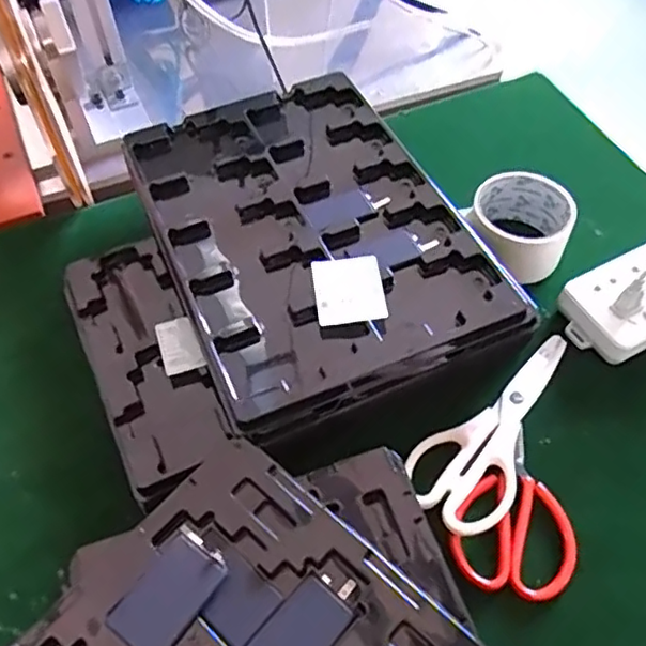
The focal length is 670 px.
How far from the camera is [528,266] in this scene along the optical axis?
0.592 m

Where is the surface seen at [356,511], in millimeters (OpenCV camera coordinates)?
(22, 122, 431)

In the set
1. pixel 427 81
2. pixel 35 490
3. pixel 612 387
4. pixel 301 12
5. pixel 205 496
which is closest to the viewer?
pixel 205 496

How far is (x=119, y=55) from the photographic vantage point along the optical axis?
33.13 inches

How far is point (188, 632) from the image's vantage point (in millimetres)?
379

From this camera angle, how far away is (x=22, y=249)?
0.631 m

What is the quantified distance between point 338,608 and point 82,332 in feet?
0.984

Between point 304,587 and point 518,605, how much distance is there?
0.488 feet

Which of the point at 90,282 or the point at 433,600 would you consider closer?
the point at 433,600

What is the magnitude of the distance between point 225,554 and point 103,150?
0.563 metres

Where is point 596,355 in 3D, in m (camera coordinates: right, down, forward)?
(0.230, 0.027, 0.561)

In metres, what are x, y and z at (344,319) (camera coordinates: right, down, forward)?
(0.016, -0.003, 0.491)

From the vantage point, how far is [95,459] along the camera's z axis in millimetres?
498

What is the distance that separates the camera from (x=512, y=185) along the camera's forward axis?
2.024 ft

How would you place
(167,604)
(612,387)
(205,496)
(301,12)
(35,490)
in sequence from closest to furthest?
(167,604) → (205,496) → (35,490) → (612,387) → (301,12)

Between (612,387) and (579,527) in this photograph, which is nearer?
(579,527)

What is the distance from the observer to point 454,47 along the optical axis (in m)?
0.992

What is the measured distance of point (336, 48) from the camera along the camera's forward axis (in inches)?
47.30

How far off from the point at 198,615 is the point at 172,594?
1.9 cm

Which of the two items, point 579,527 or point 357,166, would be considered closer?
point 579,527

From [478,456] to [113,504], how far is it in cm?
26.8

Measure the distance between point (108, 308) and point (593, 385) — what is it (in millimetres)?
414

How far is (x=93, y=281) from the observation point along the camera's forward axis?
1.872 feet
